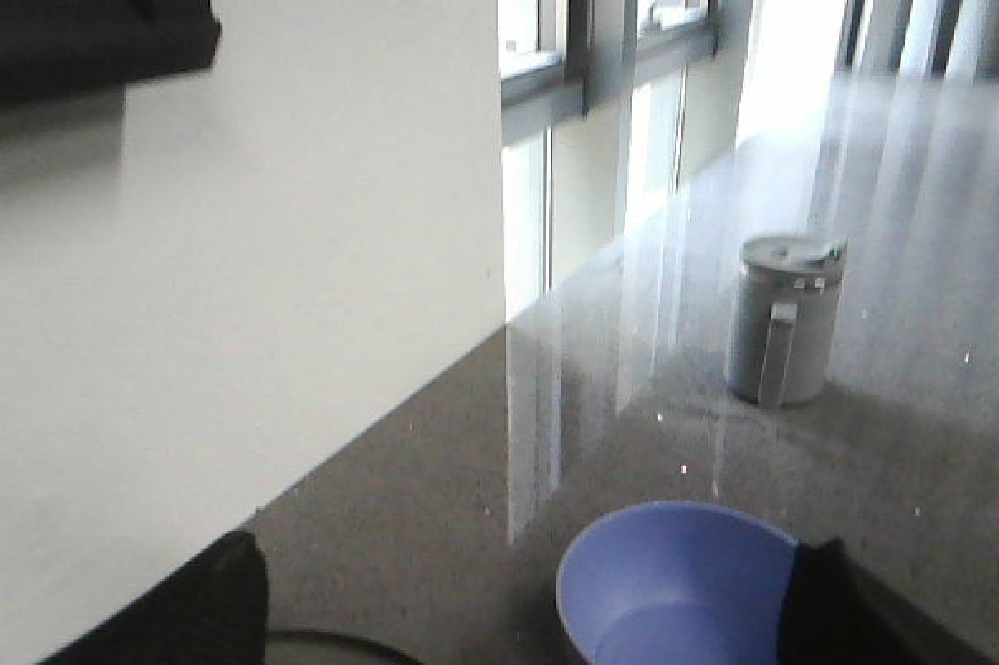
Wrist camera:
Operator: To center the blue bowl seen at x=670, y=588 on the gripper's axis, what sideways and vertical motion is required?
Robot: 3.6 in to the right, then 9.1 in down
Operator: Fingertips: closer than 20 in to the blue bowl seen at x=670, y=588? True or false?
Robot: true
